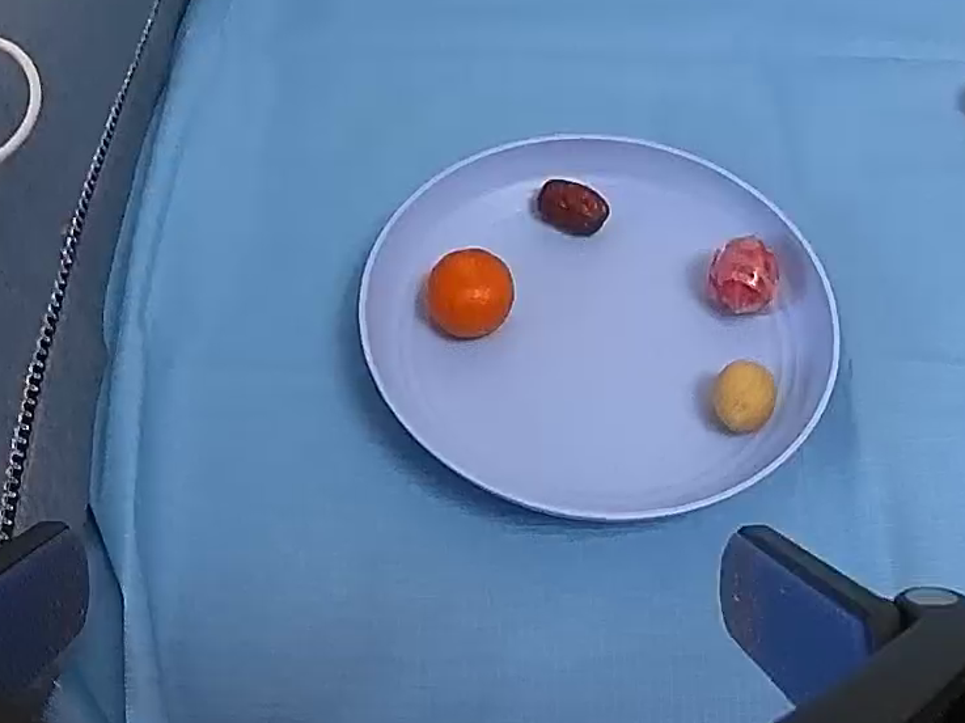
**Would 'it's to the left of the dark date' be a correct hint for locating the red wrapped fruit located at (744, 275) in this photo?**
No

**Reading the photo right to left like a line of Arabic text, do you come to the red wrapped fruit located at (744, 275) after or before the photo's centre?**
Before

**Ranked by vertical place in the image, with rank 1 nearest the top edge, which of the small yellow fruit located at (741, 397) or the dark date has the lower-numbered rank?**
The dark date

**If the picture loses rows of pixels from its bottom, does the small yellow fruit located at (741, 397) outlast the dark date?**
No

